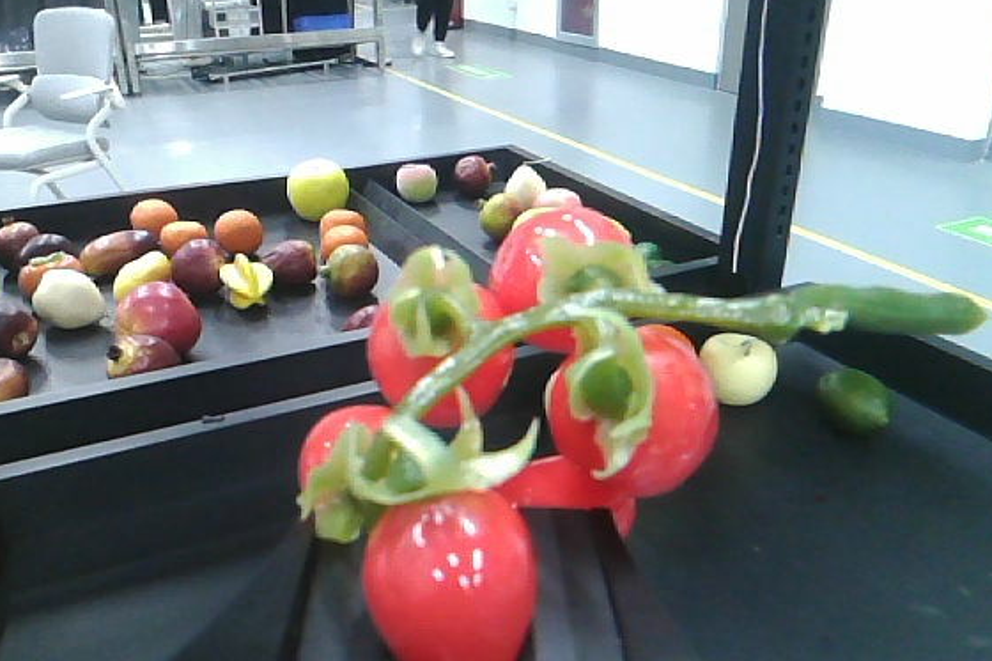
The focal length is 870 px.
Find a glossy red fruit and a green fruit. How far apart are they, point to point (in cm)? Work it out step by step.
Glossy red fruit: pixel (449, 573), depth ≈ 8.9 cm
Green fruit: pixel (854, 399), depth ≈ 90.2 cm
Offset across the image ≈ 41.2 cm
Depth offset = 90.2 - 8.9 = 81.3 cm
Distance = sqrt(offset across the image^2 + depth offset^2) = sqrt(41.2^2 + 81.3^2) = 91.1 cm
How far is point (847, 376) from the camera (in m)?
0.926
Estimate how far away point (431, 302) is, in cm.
11.8
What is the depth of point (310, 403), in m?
0.881
